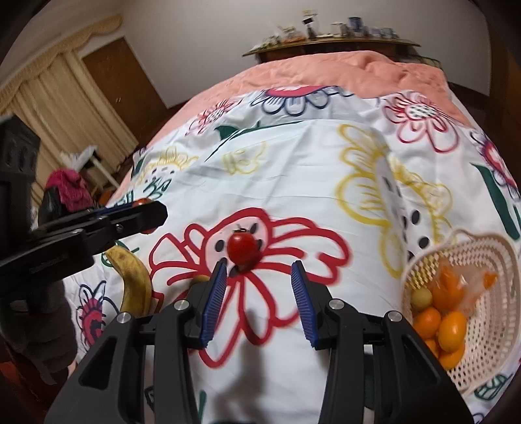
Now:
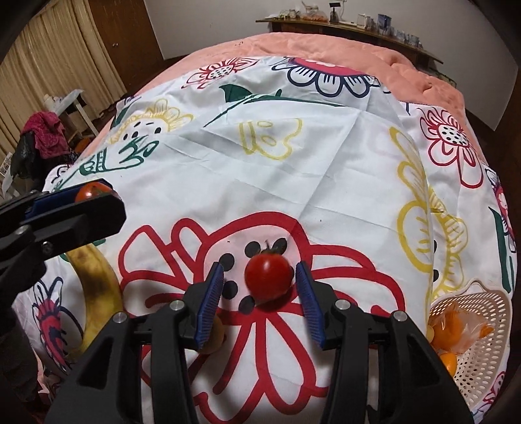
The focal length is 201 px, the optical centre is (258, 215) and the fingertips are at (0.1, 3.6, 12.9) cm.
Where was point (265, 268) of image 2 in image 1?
[236, 240]
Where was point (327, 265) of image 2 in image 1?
[284, 232]
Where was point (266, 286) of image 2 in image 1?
[240, 253]
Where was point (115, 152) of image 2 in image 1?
[140, 192]
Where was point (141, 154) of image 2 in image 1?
[159, 190]
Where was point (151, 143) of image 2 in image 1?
[166, 181]
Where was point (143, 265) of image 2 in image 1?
[166, 258]
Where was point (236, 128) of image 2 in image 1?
[221, 159]
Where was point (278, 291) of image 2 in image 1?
[249, 255]
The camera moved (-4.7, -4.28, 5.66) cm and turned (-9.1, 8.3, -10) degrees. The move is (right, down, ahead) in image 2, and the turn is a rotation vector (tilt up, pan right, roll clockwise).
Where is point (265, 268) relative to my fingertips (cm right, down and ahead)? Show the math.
In image 1: (236, 240)
Lens distortion: small
With the camera's turn undone = (236, 240) rotated by (9.1, -8.3, 10) degrees = (205, 201)
Disparity in y = 201 - 268 = -67 px
Pixels from centre = 201 - 215 = -14 px
Depth = (focal length * move down - pixels from centre * move ahead) / disparity = (201 * (-4.28) - (-14) * 5.66) / (-67) = (-860.28 - (-79.24)) / (-67) = -781.04 / (-67) = 11.7 cm
Right of the camera = (x - centre x) * depth / focal length = (265 - 258) * 11.7 / 201 = 0.4 cm
Down from the camera = (y - centre y) * depth / focal length = (268 - 215) * 11.7 / 201 = 3.1 cm
Offset = (right, down, depth) - fingertips = (0.4, 3.1, 11.7) - (0.1, 3.6, 12.9) = (0.3, -0.5, -1.2) cm
Between the fingers? yes
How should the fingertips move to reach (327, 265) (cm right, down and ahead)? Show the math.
In image 1: (284, 232)
Lens distortion: small
With the camera's turn undone = (284, 232) rotated by (9.1, -8.3, 10) degrees = (254, 202)
Disparity in x = 254 - 327 = -73 px
Pixels from centre = 254 - 258 = -4 px
Depth = (focal length * move right - pixels from centre * move ahead) / disparity = (201 * (-4.7) - (-4) * 5.66) / (-73) = (-944.7 - (-22.64)) / (-73) = -922.06 / (-73) = 12.6 cm
Right of the camera ≈ 4.6 cm
Down from the camera ≈ 3.3 cm
Offset = (right, down, depth) - fingertips = (4.6, 3.3, 12.6) - (0.1, 3.6, 12.9) = (4.5, -0.3, -0.3) cm
Between the fingers? maybe
